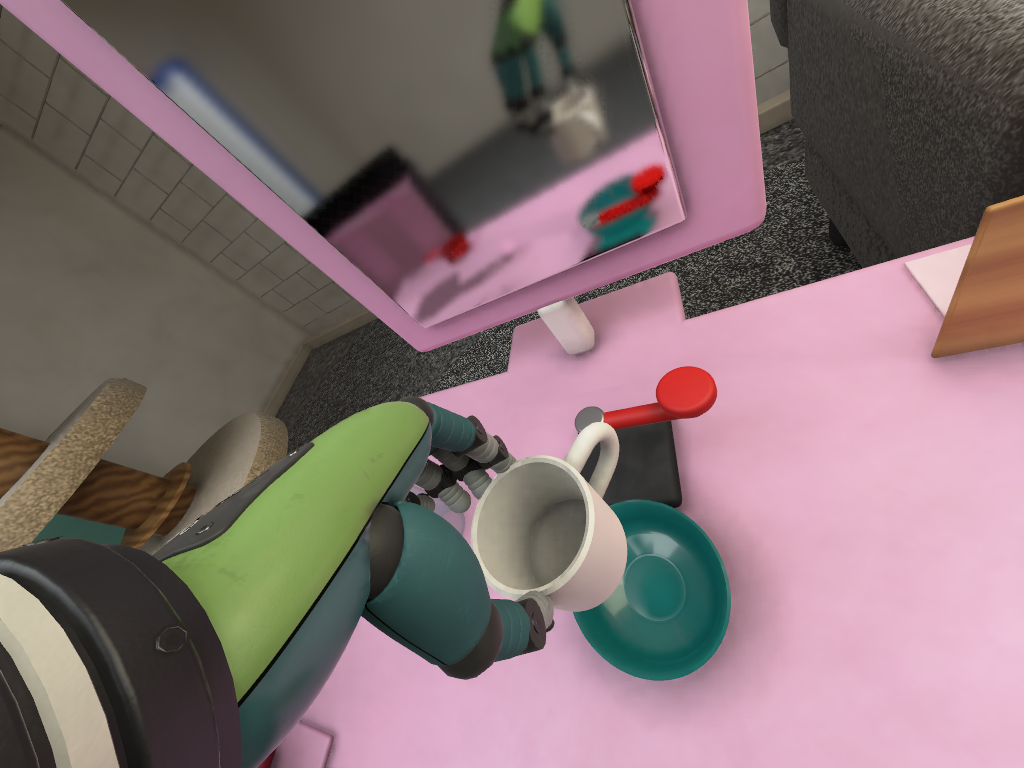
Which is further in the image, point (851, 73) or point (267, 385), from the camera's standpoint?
point (267, 385)

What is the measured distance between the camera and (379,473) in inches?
3.81

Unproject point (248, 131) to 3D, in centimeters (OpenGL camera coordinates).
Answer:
(-21.4, 20.6, -29.8)

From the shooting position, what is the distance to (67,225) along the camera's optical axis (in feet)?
7.770

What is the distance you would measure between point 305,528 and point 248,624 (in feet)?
0.059

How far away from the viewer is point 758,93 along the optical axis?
1.691 m

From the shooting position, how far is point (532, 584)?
0.210 metres

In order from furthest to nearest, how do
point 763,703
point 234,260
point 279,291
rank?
point 279,291, point 234,260, point 763,703

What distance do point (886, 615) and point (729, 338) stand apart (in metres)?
0.252

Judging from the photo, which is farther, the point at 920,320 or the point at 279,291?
the point at 279,291

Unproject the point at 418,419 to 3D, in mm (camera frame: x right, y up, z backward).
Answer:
(-32, -12, -127)

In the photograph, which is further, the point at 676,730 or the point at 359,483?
the point at 676,730

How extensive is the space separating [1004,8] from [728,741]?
0.777 metres

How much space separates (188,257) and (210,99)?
11.732 ft

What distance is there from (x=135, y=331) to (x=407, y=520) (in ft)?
11.696

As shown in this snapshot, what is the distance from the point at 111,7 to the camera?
0.244 meters

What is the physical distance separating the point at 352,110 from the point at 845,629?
1.638ft

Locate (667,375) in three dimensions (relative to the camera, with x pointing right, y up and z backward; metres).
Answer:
(0.116, 0.006, -0.273)

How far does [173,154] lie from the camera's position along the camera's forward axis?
2.257 m

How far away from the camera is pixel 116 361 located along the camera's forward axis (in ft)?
7.931

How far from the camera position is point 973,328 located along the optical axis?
0.259m

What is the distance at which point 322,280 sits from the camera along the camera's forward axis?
2981 millimetres

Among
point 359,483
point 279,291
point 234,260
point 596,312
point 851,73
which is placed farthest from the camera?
point 279,291
